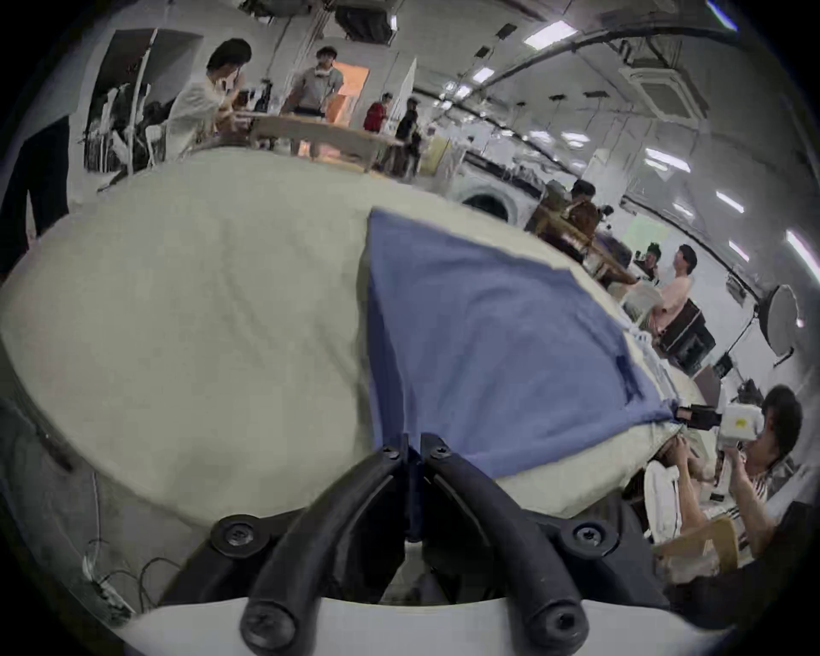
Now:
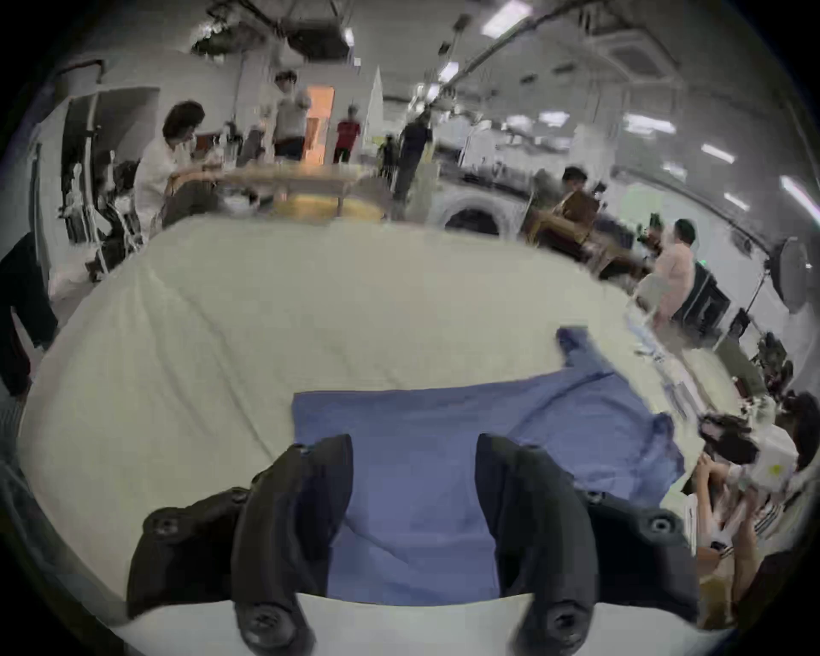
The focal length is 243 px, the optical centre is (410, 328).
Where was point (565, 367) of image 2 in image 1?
[563, 294]
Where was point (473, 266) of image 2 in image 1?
[488, 222]
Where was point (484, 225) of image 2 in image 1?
[496, 209]
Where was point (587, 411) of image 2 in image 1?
[584, 323]
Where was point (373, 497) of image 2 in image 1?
[423, 298]
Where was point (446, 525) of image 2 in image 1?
[485, 339]
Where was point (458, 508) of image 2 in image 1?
[494, 330]
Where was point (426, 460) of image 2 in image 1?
[465, 288]
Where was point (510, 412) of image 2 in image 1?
[524, 292]
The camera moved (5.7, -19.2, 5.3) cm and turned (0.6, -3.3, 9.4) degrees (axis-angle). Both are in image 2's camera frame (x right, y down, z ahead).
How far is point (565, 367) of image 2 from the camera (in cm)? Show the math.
Same point in image 1: (563, 294)
Lens distortion: too large to triangulate
Depth ≈ 38.0 cm
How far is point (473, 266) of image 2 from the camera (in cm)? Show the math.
Same point in image 1: (488, 222)
Lens distortion: too large to triangulate
Depth ≈ 61.0 cm
